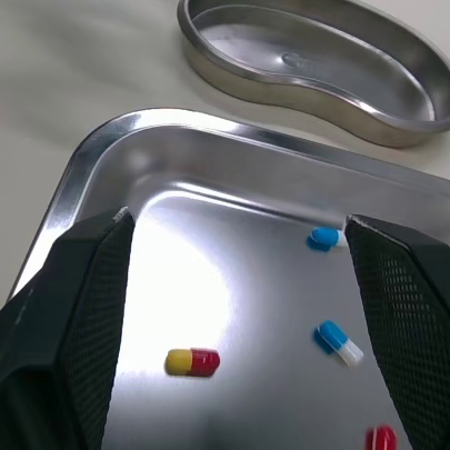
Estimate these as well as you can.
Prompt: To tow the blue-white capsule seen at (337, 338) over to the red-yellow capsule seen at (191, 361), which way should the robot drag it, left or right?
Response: left

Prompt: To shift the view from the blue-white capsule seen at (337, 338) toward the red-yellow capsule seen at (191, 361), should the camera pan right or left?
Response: left

